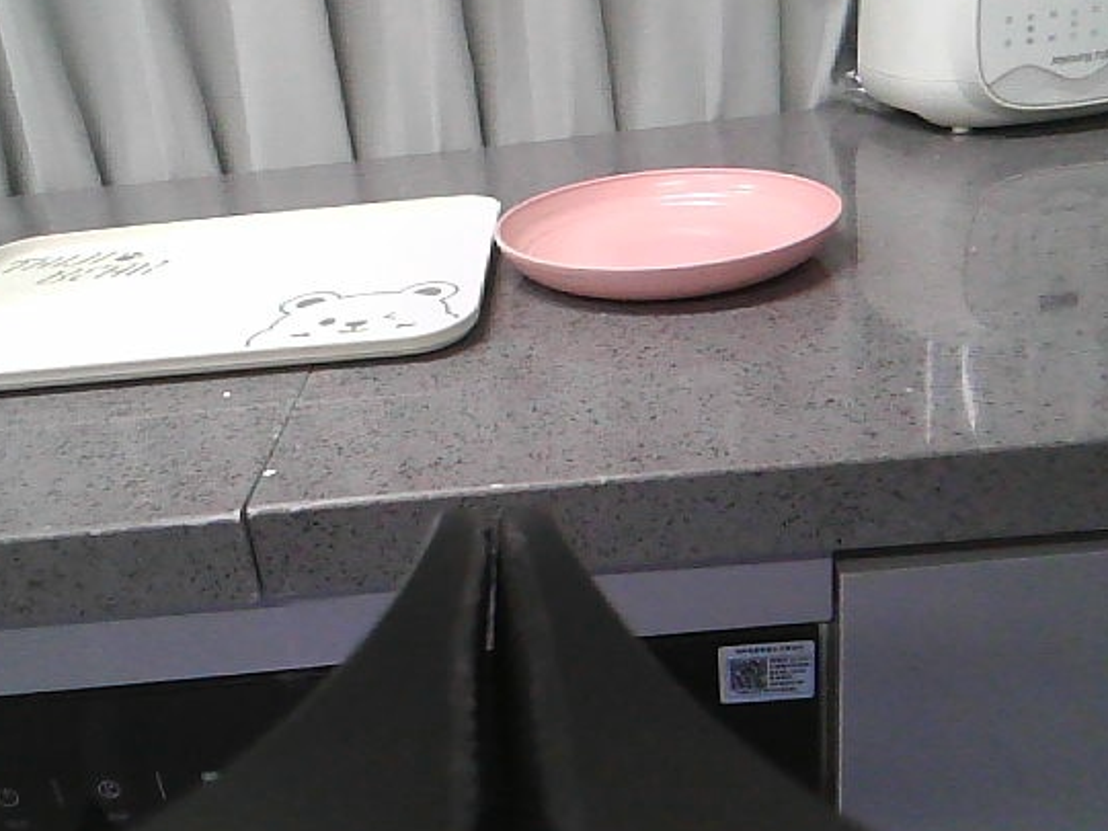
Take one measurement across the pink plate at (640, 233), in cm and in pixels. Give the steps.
True span ≈ 19.0 cm
Endpoints: (497, 233), (825, 233)
Span in the image = 825 − 497 = 328 px
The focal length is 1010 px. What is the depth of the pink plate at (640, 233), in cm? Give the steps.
Depth = focal length × true span / span in the image = 1010 × 19.0 / 328 = 58.5 cm
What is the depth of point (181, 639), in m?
0.423
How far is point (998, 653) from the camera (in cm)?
41.6
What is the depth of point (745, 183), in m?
0.651
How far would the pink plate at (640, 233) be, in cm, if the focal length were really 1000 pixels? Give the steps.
Depth = focal length × true span / span in the image = 1000 × 19.0 / 328 = 57.9 cm
